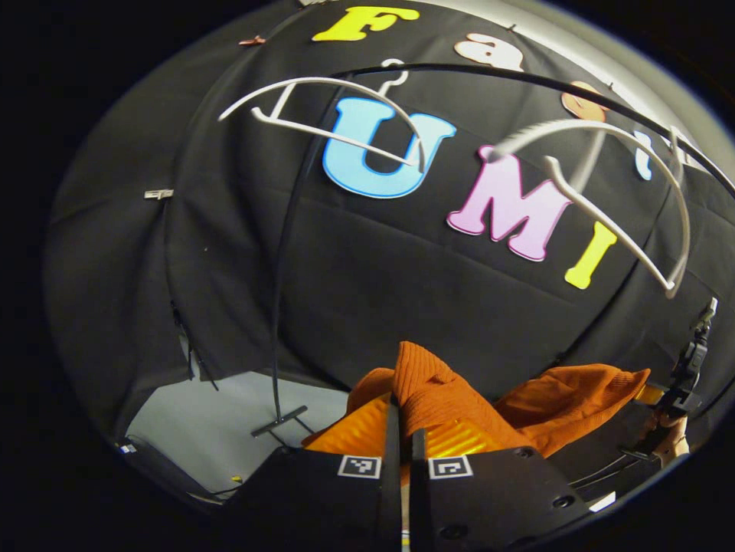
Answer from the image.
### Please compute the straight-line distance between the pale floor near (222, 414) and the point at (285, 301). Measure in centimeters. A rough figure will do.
67 cm

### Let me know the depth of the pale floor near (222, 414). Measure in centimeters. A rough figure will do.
75 cm

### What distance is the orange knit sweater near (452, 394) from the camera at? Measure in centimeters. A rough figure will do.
11 cm

